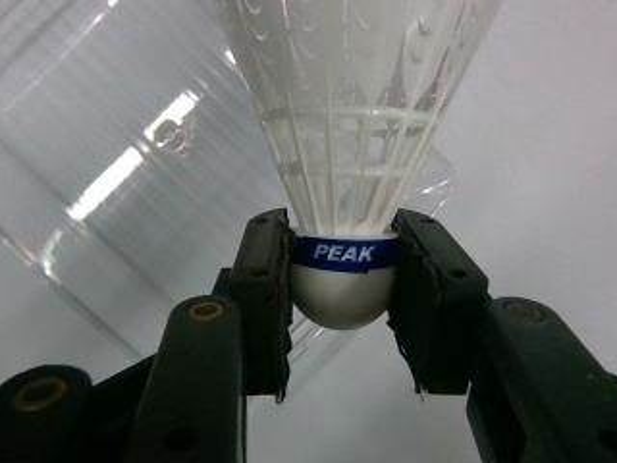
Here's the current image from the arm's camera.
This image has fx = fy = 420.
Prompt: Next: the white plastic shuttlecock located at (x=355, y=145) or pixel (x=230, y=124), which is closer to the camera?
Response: the white plastic shuttlecock located at (x=355, y=145)

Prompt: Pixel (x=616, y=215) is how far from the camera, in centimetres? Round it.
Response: 28 cm

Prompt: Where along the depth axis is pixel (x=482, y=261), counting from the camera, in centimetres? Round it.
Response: 27 cm

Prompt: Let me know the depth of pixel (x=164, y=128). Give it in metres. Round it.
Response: 0.25 m

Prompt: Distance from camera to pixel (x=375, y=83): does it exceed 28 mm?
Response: yes

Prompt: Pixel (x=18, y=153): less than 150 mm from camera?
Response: no

